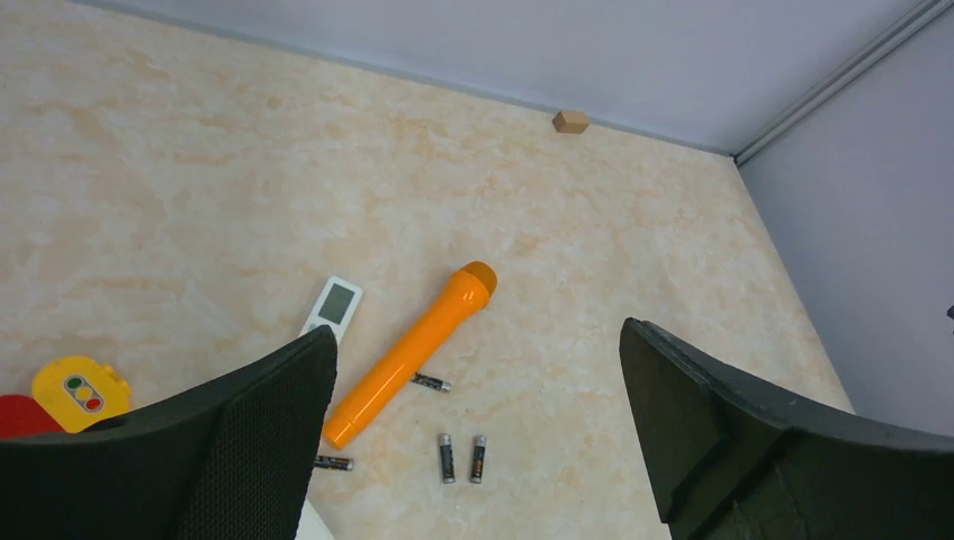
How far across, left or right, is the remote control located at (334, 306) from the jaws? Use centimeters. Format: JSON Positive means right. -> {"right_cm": -14.1}
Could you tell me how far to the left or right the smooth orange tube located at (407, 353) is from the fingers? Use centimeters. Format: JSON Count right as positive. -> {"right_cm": -7.1}
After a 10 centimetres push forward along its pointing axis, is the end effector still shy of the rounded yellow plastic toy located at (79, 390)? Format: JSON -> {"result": false}
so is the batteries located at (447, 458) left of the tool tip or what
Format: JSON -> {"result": true}
